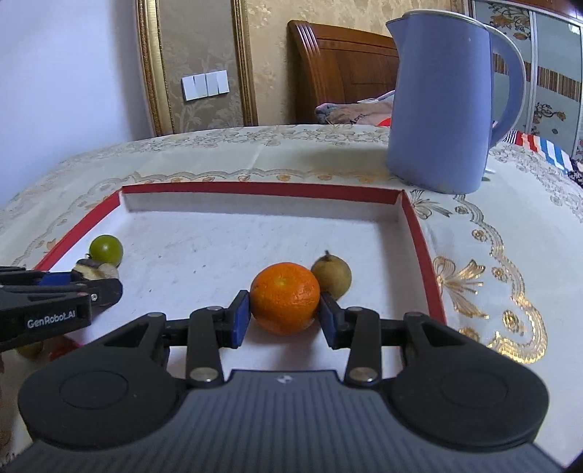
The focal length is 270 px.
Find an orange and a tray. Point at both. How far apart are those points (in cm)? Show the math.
Orange: at (286, 289), depth ~ 12.9 cm
Tray: at (197, 242), depth ~ 24.7 cm
Gap in the image plane ~ 8.4 cm
Depth gap = 24.7 - 12.9 = 11.8 cm
Distance = sqrt(gap in the image plane**2 + depth gap**2) = sqrt(8.4**2 + 11.8**2) = 14.5 cm
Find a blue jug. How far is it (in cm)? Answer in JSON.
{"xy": [442, 136], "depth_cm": 27.5}
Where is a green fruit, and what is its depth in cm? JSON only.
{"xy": [106, 248], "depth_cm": 20.7}
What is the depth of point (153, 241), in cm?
25.3
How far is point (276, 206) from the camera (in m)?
0.265
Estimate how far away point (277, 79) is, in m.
1.063
